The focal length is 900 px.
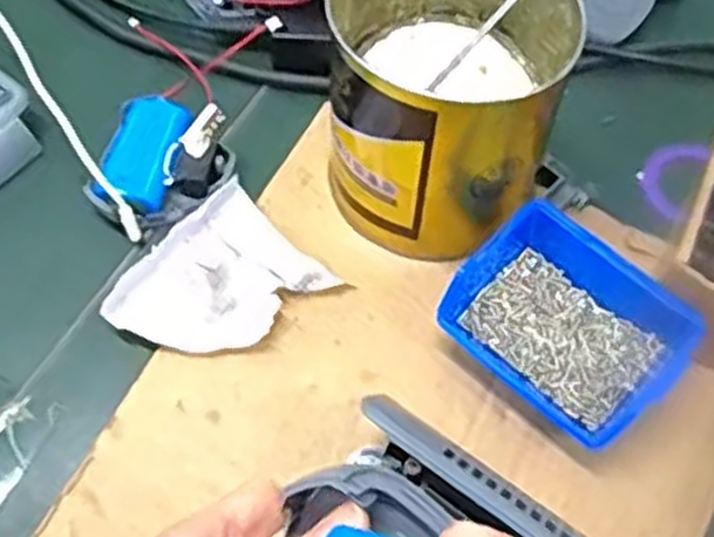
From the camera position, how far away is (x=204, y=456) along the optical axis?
17.17 inches

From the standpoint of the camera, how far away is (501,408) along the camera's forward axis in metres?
0.45

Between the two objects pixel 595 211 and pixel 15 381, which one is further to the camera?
pixel 595 211

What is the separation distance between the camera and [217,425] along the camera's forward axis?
444 mm

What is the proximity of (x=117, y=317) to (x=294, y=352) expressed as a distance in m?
0.09

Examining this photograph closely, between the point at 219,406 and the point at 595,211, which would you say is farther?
the point at 595,211

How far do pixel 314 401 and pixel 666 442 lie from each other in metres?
0.18

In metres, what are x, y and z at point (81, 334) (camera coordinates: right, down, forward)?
(-0.141, 0.035, 0.470)

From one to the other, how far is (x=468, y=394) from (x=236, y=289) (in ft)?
0.44

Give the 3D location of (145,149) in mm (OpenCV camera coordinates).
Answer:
(-115, -65, 505)

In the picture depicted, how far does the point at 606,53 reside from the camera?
569 mm

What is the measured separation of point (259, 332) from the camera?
46.2 centimetres

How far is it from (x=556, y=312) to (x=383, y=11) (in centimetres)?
18.6

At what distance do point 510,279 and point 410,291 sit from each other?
5.3 cm

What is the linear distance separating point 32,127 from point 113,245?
3.73 inches

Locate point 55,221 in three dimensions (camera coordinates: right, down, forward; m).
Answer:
(-0.164, -0.025, 0.502)

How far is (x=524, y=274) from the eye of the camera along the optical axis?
0.48 meters

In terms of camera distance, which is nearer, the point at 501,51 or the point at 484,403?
the point at 484,403

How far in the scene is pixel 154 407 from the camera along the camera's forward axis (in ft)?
1.48

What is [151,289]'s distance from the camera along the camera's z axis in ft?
1.55

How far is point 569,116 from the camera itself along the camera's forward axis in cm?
54.9
